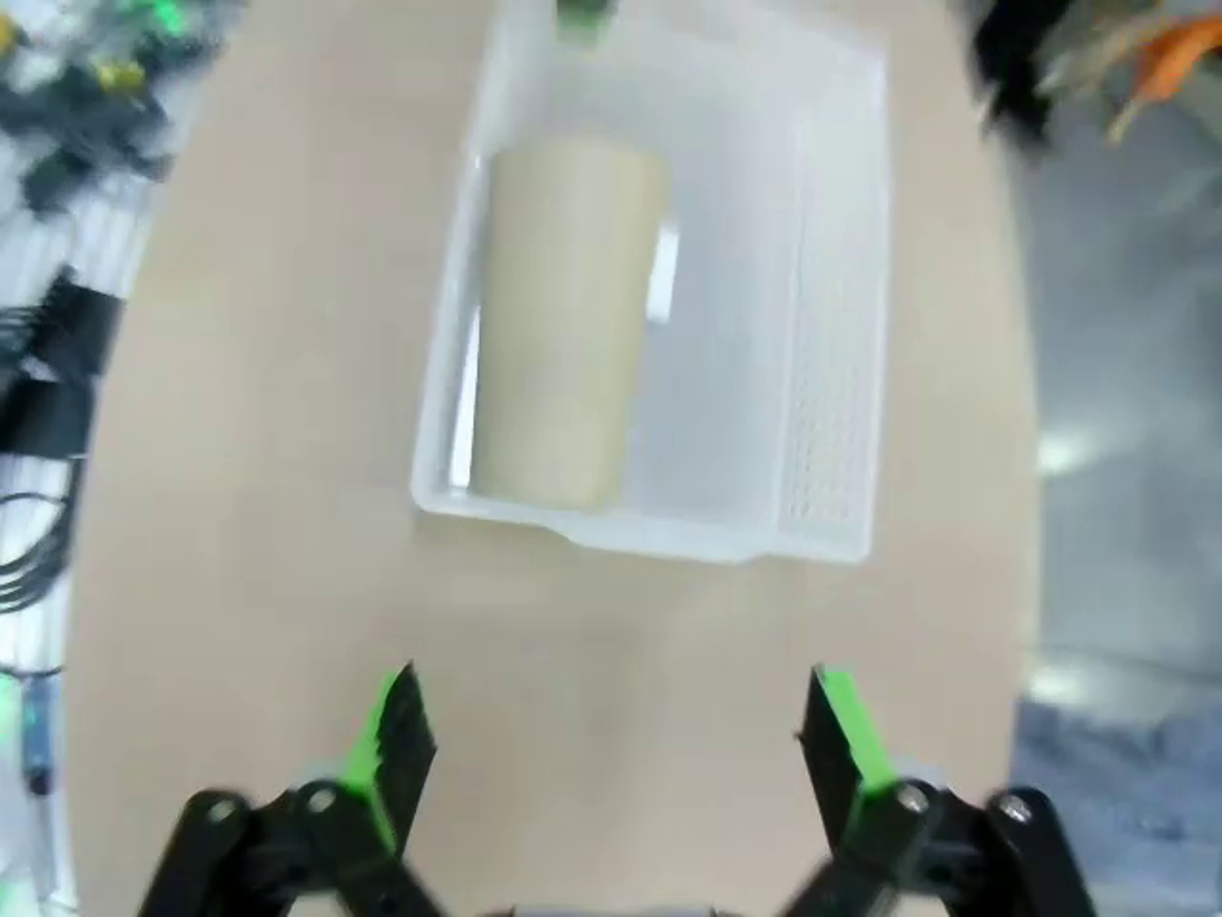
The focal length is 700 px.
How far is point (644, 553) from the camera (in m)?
0.363
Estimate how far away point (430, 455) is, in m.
0.341
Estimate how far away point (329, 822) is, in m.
0.085
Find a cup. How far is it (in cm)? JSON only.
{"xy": [566, 325], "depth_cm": 27.6}
